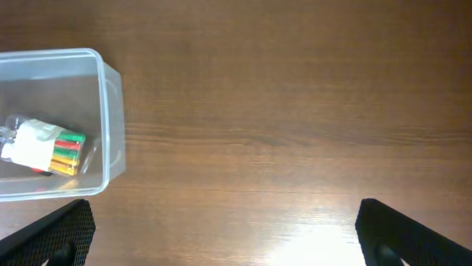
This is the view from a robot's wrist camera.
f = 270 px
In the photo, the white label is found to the left of the gripper.
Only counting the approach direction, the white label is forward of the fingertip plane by 25.7cm.
